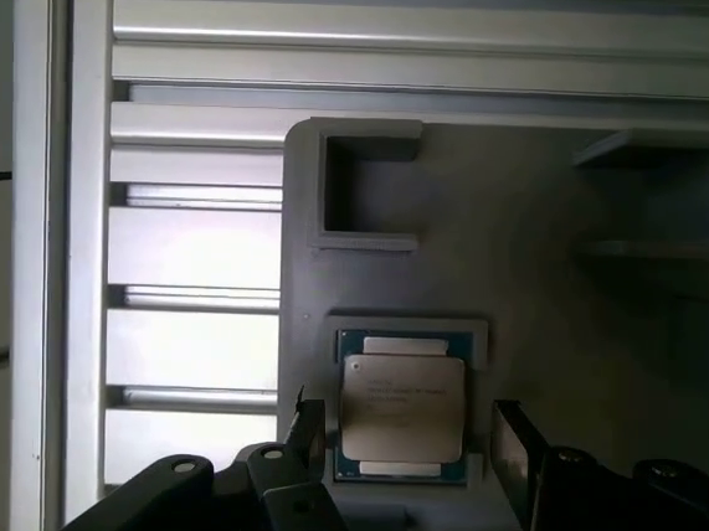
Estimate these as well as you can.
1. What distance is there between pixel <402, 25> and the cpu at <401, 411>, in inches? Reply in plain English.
Straight-line distance, pixel <402, 25> to the cpu at <401, 411>: 5.6 in.
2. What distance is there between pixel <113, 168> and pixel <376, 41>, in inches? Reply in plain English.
Straight-line distance, pixel <113, 168> to pixel <376, 41>: 4.4 in.
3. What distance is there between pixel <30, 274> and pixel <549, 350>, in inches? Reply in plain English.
Straight-line distance, pixel <30, 274> to pixel <549, 350>: 7.9 in.
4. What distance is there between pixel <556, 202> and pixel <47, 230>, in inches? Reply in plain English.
Straight-line distance, pixel <556, 202> to pixel <47, 230>: 7.6 in.
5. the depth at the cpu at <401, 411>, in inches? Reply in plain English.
The depth at the cpu at <401, 411> is 6.6 in.
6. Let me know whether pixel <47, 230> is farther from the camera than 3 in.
yep
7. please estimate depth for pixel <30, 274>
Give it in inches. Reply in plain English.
Pixel <30, 274> is at a depth of 7.6 in.
